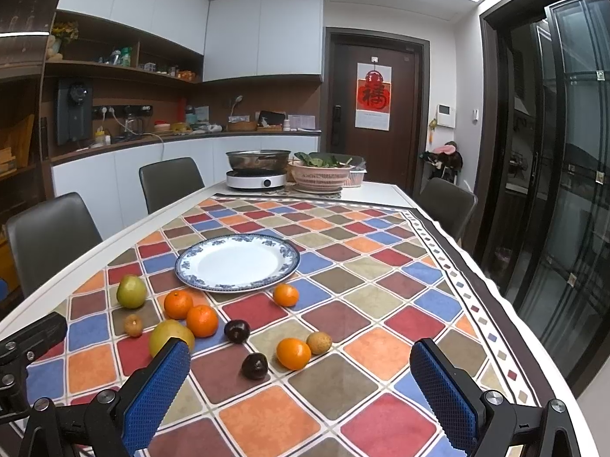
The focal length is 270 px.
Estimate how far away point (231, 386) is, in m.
0.234
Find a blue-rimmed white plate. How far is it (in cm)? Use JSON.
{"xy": [192, 275], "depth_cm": 40.0}
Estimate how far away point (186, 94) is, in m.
2.027
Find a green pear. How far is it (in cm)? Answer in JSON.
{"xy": [130, 292], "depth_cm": 30.9}
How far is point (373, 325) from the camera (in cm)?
32.6
